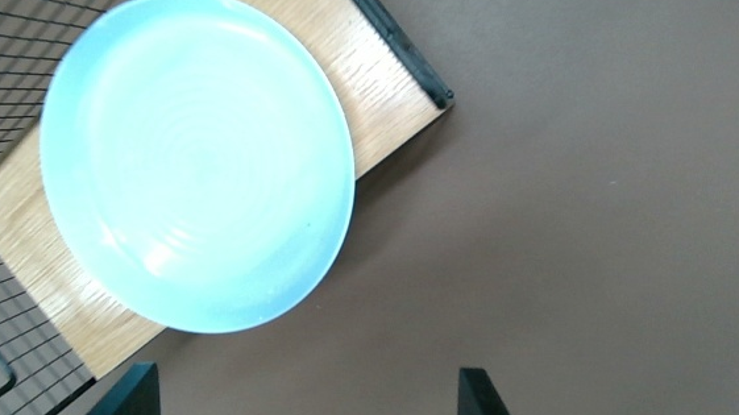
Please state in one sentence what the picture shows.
The picture shows a light blue plate resting on a wooden board with black wire mesh beside it, above a plain brownish-grey surface.
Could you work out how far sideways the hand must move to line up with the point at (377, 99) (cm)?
right: 2.8
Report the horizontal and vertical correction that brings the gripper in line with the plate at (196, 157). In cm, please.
left: 7.6; up: 6.4
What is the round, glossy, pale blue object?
It is a plate.
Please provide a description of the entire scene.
A shiny, pale blue round plate sits on a light wooden surface that has a black edge piece at one end and black wire grids along its sides. The rest of the view is mostly a plain brownish-grey surface. Two dark tips, likely belonging to the gripper, appear at the bottom edge of the photo.
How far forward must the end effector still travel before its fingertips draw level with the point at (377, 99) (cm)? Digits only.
12.0
